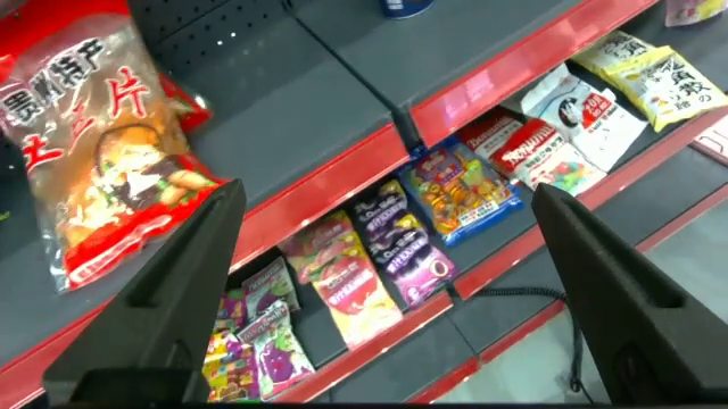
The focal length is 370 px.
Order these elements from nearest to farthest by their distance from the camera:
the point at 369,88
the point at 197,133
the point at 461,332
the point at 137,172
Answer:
the point at 137,172 < the point at 369,88 < the point at 197,133 < the point at 461,332

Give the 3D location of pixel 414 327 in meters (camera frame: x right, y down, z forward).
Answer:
(0.092, 0.210, 0.680)

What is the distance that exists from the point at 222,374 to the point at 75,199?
0.47 metres

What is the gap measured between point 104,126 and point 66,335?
184 mm

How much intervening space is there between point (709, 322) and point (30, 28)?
0.50 metres

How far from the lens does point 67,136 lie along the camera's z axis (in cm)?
34.7

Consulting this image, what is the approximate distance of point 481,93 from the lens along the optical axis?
349 millimetres

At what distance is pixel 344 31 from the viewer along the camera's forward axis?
45.1 cm

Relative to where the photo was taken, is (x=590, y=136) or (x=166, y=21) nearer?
(x=166, y=21)

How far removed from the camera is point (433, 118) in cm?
34.5

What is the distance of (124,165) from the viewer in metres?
0.32

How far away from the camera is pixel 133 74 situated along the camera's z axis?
34.4 cm

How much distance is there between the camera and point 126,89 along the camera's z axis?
0.34 meters

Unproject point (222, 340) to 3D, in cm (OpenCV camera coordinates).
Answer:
(-27.2, 24.8, 72.7)

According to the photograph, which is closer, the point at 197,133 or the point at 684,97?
the point at 197,133

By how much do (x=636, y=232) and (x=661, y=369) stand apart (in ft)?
3.77

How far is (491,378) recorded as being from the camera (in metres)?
0.99

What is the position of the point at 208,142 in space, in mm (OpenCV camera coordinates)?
(-170, -76, 414)

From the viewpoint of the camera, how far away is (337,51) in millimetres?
430

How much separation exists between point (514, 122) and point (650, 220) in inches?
21.76

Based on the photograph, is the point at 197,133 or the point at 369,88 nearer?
the point at 369,88

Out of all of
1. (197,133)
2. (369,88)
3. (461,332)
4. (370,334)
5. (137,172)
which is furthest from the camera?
(461,332)

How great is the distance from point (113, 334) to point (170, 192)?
11.54 inches
